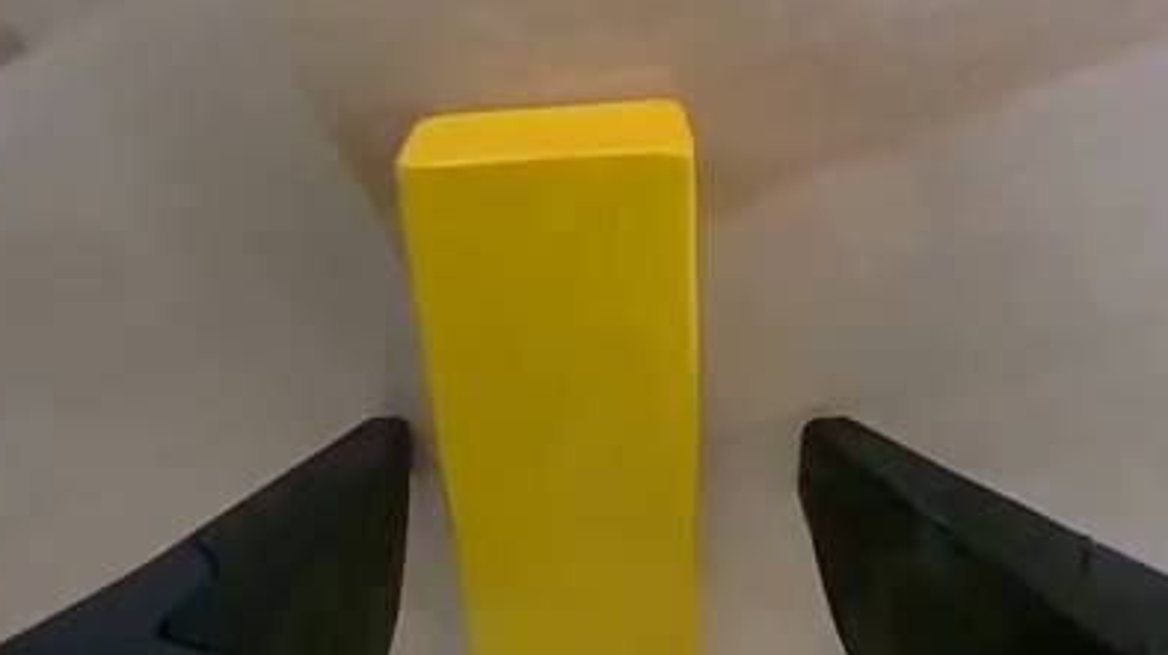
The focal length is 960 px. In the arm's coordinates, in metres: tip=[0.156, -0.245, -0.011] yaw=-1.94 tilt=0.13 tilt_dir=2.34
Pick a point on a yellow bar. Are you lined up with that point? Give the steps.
Yellow bar: pixel (552, 425)
Where the gripper would land: (622, 466)
Gap right in the image ≈ -0.008 m
Gap up in the image ≈ 0.014 m
Image right, in the arm's axes = (cos(yaw), sin(yaw)) = (cos(-1.94), sin(-1.94)) = (-0.361, -0.933)
Image up, in the arm's axes = (-sin(yaw), cos(yaw)) = (0.933, -0.361)
Move = gap right × image right + gap up × image up = -0.008 × (-0.361, -0.933) + 0.014 × (0.933, -0.361) = (0.016, 0.002) m
New position = tip + move = (0.156, -0.245) + (0.016, 0.002) = (0.172, -0.243) m
Distance to move = √(0.016² + 0.002²) = 0.016 m
Lined up (within 0.02 m)? 0.016 < 0.02, so yes
